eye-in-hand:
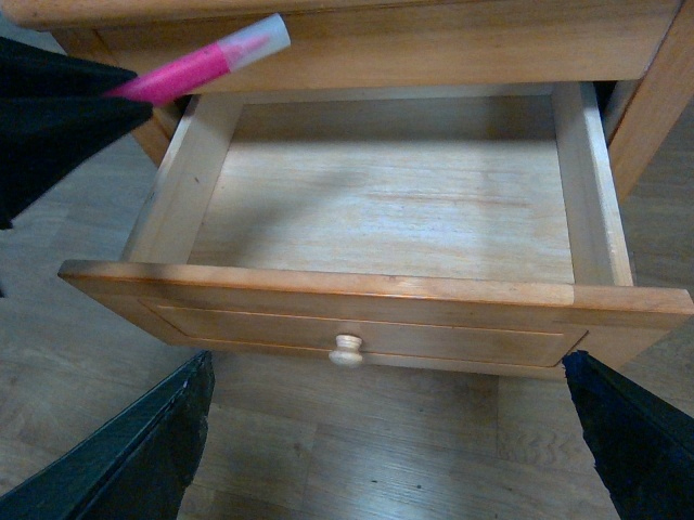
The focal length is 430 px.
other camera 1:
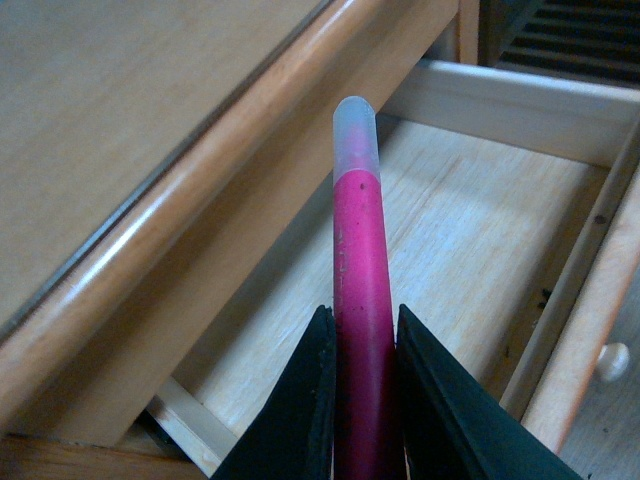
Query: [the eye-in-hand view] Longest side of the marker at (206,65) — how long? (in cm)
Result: 7.9 centimetres.
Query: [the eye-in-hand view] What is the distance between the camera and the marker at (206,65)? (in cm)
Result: 19.9 centimetres.
